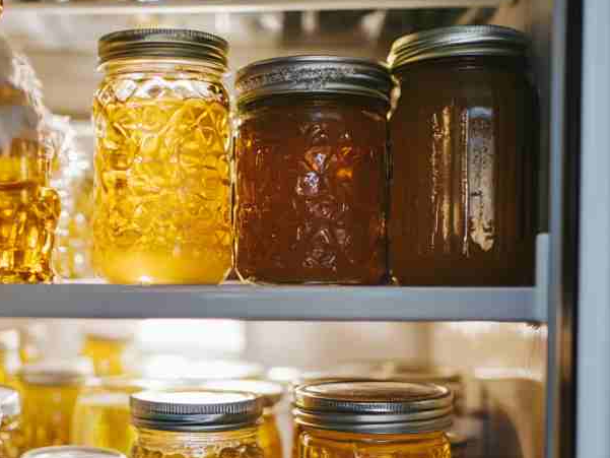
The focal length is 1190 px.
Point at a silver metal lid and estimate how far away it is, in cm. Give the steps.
Location: (314, 77)
Endpoints: (236, 79), (391, 77)
Span in pixels = sqrt((391 - 236)**2 + (79 - 77)**2) = 155 px
True span ~ 8.4 cm
Distance from the camera = focal length * true span / span in pixels = 1190 * 8.4 / 155 = 64.5 cm
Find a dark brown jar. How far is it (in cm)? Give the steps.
Location: (463, 157)
Endpoints: (463, 25), (463, 283)
Span in pixels = 283 - 25 = 258 px
True span ~ 14.0 cm
Distance from the camera = focal length * true span / span in pixels = 1190 * 14.0 / 258 = 64.6 cm
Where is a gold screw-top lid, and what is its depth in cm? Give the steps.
Location: (374, 405)
Endpoints: (294, 403), (451, 409)
Span in pixels = sqrt((451 - 294)**2 + (409 - 403)**2) = 157 px
True span ~ 8.4 cm
Distance from the camera = focal length * true span / span in pixels = 1190 * 8.4 / 157 = 63.7 cm
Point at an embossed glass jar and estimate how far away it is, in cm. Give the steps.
Location: (162, 158)
Endpoints: (162, 28), (162, 282)
Span in pixels = 282 - 28 = 254 px
True span ~ 14.1 cm
Distance from the camera = focal length * true span / span in pixels = 1190 * 14.1 / 254 = 66.1 cm
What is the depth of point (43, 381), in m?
0.808
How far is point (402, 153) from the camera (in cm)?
66.2
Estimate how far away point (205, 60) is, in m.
0.653
